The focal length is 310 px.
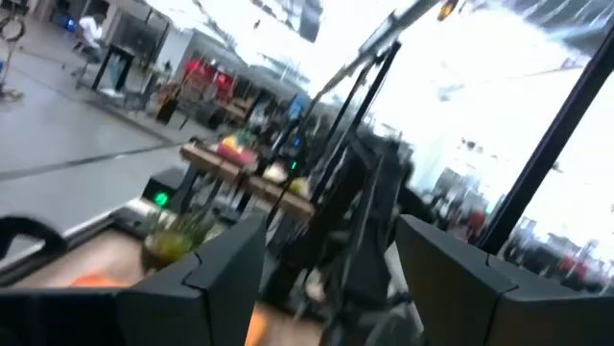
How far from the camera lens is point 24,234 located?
45.1 centimetres

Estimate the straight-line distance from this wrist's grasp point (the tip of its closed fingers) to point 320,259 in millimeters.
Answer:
551

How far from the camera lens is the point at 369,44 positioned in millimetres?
3310

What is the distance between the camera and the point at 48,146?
9.224 feet

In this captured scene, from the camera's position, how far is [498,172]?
12.267 ft

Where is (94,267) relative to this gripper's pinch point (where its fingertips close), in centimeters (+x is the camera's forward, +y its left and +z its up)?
(38.5, 35.5, -12.9)

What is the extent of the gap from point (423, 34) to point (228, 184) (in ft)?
10.457

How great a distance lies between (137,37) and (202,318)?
18.880ft

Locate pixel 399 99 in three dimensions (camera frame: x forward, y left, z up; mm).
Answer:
(4102, -1197, 1006)

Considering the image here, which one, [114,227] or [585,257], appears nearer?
[114,227]

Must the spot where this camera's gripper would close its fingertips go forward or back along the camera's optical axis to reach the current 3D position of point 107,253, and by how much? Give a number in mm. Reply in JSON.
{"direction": "forward", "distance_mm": 433}

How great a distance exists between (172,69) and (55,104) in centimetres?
162.6

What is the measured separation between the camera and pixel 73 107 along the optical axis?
423.9 centimetres

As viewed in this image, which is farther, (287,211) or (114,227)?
(287,211)

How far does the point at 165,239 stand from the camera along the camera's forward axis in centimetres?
53.8

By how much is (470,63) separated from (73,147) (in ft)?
14.695

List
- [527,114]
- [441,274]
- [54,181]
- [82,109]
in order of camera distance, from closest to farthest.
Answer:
1. [441,274]
2. [54,181]
3. [527,114]
4. [82,109]

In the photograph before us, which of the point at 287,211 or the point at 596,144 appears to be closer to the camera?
the point at 287,211

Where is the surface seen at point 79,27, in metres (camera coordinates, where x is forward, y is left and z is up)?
(4.710, 3.524, 2.270)

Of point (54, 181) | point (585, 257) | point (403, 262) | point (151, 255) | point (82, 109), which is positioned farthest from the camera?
point (82, 109)

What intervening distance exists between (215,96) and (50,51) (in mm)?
2601

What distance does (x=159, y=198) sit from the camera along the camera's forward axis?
1.947 m

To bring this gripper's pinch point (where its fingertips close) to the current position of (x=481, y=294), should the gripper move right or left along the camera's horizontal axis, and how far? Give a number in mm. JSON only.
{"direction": "right", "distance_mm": 25}

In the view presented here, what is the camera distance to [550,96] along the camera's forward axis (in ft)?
10.916

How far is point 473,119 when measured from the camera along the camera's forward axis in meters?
3.765

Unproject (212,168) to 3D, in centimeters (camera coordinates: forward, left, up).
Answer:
(163.1, 50.7, 3.7)

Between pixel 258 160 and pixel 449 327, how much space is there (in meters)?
1.876
